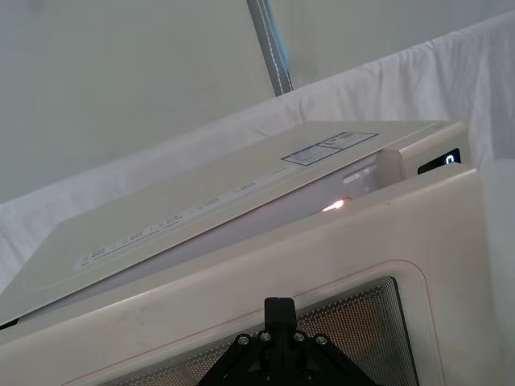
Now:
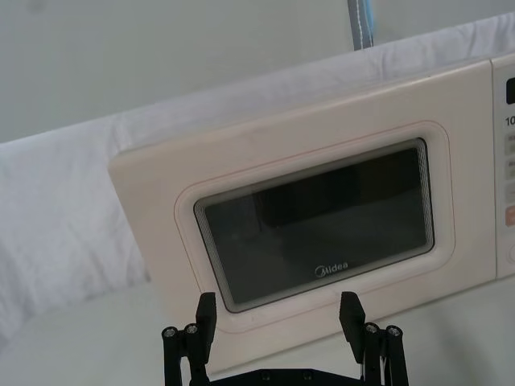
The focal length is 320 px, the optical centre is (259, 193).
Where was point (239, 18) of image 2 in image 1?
[146, 66]
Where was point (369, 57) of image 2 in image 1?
[286, 104]
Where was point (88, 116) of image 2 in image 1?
out of view
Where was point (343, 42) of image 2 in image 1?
[260, 80]
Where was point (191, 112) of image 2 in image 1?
[98, 191]
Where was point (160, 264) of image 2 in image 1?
out of view
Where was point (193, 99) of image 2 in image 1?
[98, 174]
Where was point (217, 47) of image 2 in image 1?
[126, 99]
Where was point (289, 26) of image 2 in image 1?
[201, 70]
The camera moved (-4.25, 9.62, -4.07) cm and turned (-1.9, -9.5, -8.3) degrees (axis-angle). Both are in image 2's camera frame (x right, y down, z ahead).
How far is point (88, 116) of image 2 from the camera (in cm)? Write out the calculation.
Same point in image 1: out of view, so can't triangulate
Estimated depth ~ 79.8 cm
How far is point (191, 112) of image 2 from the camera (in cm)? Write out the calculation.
Same point in image 1: (98, 191)
Lens distortion: small
With the camera's turn undone = (98, 191) rotated by (1.9, 9.5, 8.3) degrees = (162, 163)
Parallax in y = 163 - 112 = 51 px
Pixels from centre = 163 - 193 = -30 px
Depth = (focal length * move down - pixels from centre * move ahead) / parallax = (320 * 9.62 - (-30) * (-4.07)) / 51 = (3078.4 - 122.1) / 51 = 2956.3 / 51 = 58.0 cm
